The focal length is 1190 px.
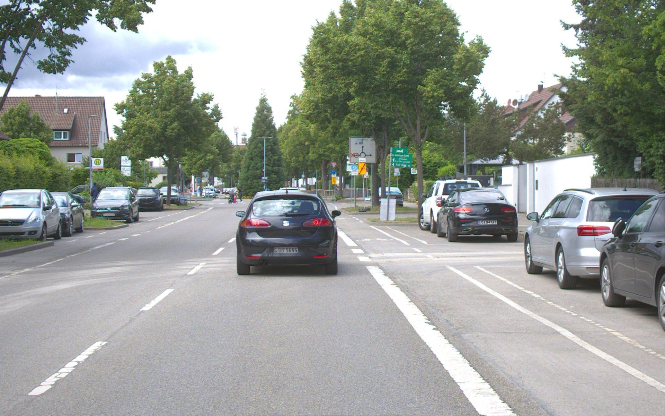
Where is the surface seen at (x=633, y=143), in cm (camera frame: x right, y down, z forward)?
(813, -160, 3181)

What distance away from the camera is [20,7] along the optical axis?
99.4 ft

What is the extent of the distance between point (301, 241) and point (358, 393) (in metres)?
10.3

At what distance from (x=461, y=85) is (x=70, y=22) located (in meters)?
17.4

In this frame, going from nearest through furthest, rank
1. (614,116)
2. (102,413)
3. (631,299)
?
(102,413) → (631,299) → (614,116)

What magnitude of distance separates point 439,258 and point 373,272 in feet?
12.4

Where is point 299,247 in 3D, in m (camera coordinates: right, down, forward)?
(-0.50, 0.70, 19.11)

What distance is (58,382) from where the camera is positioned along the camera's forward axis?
9.37m

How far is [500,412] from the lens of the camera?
816cm

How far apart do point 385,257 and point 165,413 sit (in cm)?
1720

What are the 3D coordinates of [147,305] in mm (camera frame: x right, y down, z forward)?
(-2365, 1306, 15321)

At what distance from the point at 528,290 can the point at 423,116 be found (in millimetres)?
28835

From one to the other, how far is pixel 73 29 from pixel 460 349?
2218 centimetres

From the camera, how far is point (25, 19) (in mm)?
29696

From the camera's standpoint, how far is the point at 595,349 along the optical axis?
444 inches

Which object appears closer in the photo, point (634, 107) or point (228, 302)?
point (228, 302)

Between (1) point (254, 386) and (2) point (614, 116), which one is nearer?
(1) point (254, 386)

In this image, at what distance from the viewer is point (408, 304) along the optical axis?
50.4 ft

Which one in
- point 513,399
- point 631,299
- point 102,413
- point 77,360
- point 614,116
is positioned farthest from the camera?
point 614,116

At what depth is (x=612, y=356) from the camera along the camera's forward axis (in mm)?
10869

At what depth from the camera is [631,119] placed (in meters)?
30.4

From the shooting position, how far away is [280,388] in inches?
355
